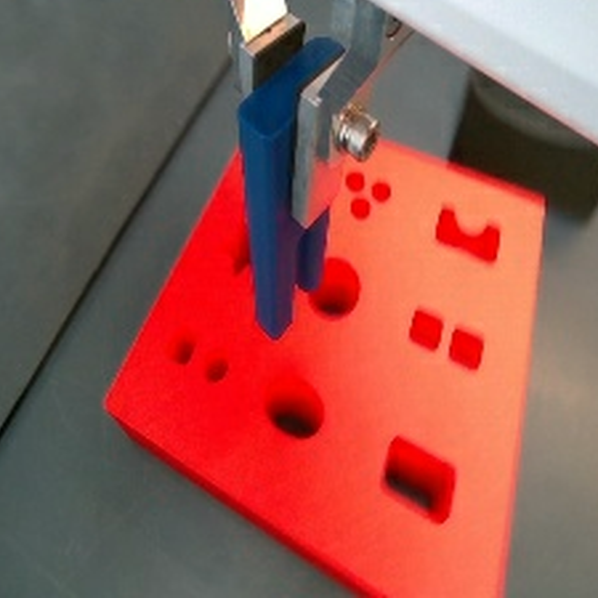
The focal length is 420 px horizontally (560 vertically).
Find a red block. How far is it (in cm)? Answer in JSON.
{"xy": [378, 439], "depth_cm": 23.6}
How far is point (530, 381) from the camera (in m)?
0.292
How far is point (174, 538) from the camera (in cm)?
26.8
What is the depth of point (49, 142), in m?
0.337
